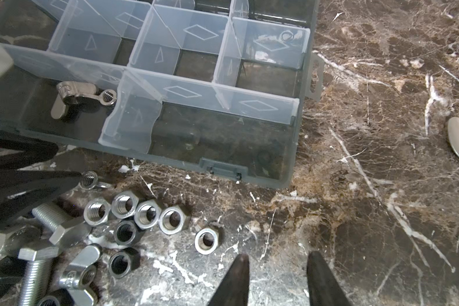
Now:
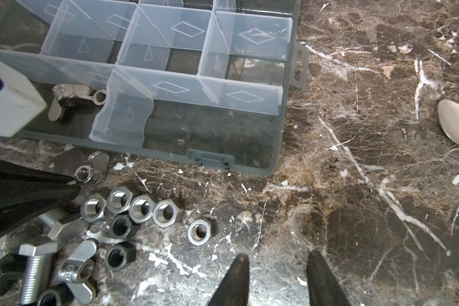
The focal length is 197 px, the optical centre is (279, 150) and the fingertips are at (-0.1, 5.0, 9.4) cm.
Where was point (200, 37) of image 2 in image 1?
[212, 41]
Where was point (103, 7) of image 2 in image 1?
[114, 4]
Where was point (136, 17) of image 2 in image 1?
[149, 18]
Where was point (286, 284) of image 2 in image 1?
[292, 296]
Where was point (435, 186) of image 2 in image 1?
[442, 202]
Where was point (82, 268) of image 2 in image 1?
[84, 274]
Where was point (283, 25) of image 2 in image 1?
[299, 35]
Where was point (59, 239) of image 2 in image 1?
[60, 244]
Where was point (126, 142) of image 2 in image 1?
[134, 145]
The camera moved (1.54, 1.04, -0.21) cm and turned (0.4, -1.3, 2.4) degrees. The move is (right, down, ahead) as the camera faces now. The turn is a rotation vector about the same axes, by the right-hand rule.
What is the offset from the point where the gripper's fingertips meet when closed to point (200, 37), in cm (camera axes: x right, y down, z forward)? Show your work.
Same point in image 1: (212, 41)
Lens distortion: small
Without the rotation = (212, 41) rotated by (-0.4, 1.3, -2.4) degrees = (213, 46)
Shift in x = 213 - 200 = 13 px
Pixels from centre = 213 - 279 = -66 px
Depth = (focal length × move right - pixels from centre × move ahead) / shift = (197 × 1.54 - (-66) × (-0.21)) / 13 = (303.38 - 13.86) / 13 = 289.52 / 13 = 22.3 cm
Right of the camera ≈ -8.9 cm
Down from the camera ≈ -12.1 cm
Offset = (right, down, depth) - fingertips = (-8.9, -12.1, 22.3) - (-0.1, 5.0, 9.4) = (-8.8, -17.1, 12.9) cm
If I closed now, would that point be between the fingertips? no
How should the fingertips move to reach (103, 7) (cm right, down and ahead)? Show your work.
Same point in image 1: (114, 4)
Lens distortion: small
Without the rotation = (114, 4) rotated by (-0.4, 1.3, -2.4) degrees = (117, 16)
Shift in x = 117 - 103 = 14 px
Pixels from centre = 117 - 279 = -162 px
Depth = (focal length × move right - pixels from centre × move ahead) / shift = (197 × 1.54 - (-162) × (-0.21)) / 14 = (303.38 - 34.02) / 14 = 269.36 / 14 = 19.2 cm
Right of the camera ≈ -17.2 cm
Down from the camera ≈ -13.2 cm
Offset = (right, down, depth) - fingertips = (-17.2, -13.2, 19.2) - (-0.1, 5.0, 9.4) = (-17.1, -18.2, 9.8) cm
If I closed now, would that point be between the fingertips? no
